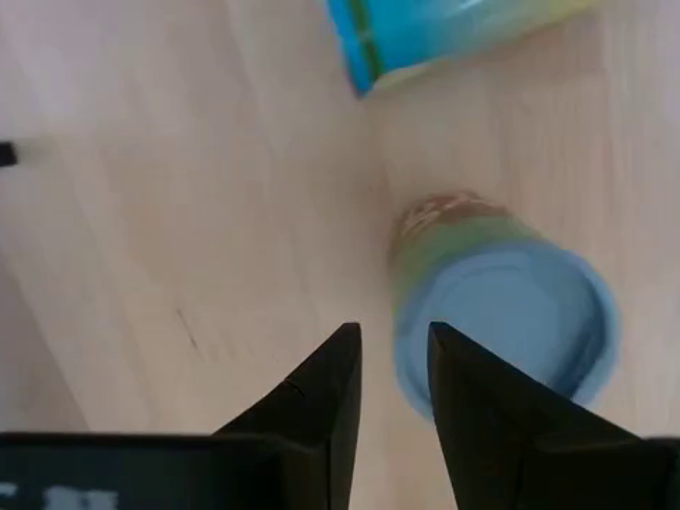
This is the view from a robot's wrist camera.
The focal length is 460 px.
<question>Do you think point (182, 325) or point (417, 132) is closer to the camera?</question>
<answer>point (417, 132)</answer>
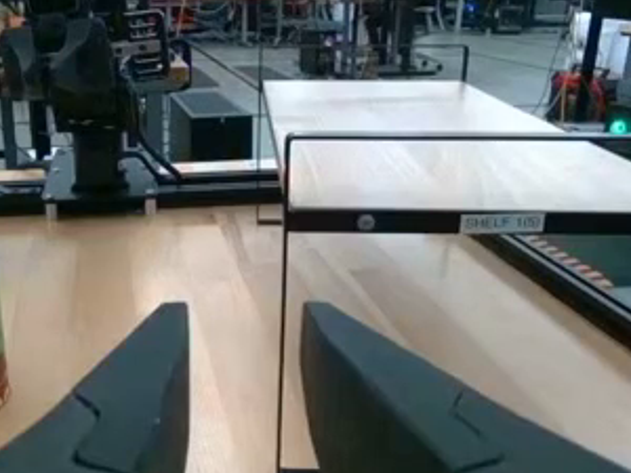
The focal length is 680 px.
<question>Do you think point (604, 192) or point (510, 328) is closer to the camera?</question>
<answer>point (604, 192)</answer>
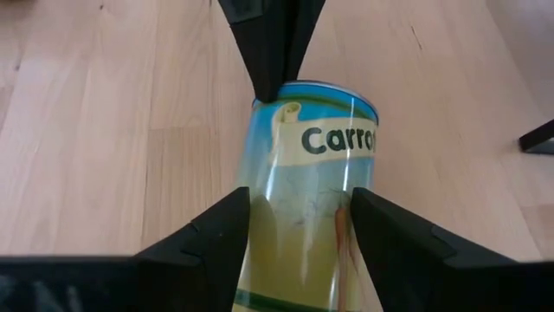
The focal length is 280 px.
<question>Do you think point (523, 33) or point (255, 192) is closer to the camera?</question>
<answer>point (255, 192)</answer>
